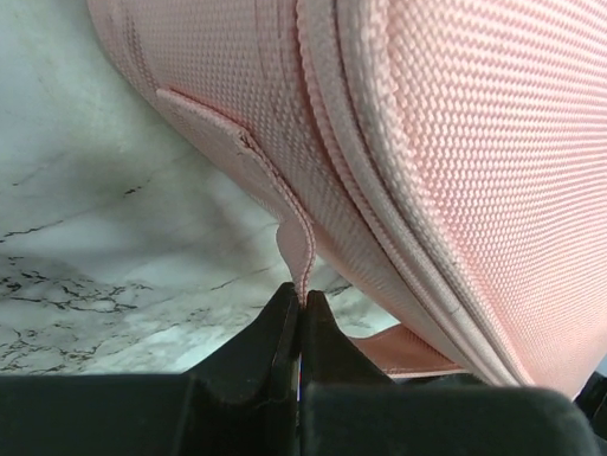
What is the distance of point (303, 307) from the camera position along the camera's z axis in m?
0.125

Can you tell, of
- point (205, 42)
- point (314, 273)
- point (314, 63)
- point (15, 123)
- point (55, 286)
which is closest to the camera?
point (314, 63)

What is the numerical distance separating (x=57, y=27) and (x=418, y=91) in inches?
3.57

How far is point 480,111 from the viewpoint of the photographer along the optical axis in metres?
0.080

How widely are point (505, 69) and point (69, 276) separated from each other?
12.7cm

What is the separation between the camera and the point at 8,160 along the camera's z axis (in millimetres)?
117

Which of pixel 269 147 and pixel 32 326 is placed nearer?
pixel 269 147

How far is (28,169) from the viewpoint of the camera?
12.1 centimetres

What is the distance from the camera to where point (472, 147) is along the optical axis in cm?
8.2

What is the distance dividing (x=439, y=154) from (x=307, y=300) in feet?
0.208

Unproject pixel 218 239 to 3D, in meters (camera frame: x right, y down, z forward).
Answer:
(-0.031, 0.004, 0.168)

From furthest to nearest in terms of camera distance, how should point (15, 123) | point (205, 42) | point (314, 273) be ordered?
point (314, 273) > point (15, 123) > point (205, 42)

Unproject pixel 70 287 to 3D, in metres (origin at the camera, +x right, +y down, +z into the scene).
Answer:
(-0.070, 0.018, 0.140)

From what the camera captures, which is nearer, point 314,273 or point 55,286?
point 55,286

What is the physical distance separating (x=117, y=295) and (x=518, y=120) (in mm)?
128

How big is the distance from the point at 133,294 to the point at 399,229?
105 millimetres

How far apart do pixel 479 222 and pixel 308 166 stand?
36 mm

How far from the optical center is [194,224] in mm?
159

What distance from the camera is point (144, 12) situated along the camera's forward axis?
0.104 m

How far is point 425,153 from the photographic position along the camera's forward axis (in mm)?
78

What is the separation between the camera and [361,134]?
0.075 meters

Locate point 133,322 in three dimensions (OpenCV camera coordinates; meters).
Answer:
(-0.058, 0.033, 0.160)

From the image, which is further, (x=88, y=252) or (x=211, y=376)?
(x=88, y=252)
